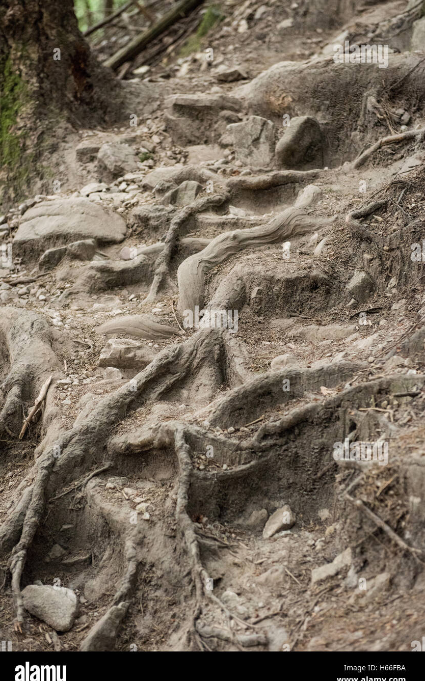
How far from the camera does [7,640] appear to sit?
4287mm

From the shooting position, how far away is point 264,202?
8182mm

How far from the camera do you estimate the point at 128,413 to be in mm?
5475

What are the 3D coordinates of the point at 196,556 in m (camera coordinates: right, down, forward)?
(-0.10, 1.44, 4.29)

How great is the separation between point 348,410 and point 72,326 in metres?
3.51

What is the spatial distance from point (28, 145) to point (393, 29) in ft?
19.2

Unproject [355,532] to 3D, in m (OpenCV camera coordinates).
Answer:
(0.90, 1.21, 4.06)

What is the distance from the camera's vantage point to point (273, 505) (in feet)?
15.7

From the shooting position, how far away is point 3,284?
8.06 m

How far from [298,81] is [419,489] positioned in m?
6.96

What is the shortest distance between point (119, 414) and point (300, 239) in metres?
2.90

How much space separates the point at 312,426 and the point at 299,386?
40 centimetres

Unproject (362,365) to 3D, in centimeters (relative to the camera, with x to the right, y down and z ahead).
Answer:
(114, 19, 493)

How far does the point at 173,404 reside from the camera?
5637 millimetres

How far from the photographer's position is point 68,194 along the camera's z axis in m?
9.14

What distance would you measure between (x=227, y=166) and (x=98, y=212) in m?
1.87

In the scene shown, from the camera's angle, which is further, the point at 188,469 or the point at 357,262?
the point at 357,262

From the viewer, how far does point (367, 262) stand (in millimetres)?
6184
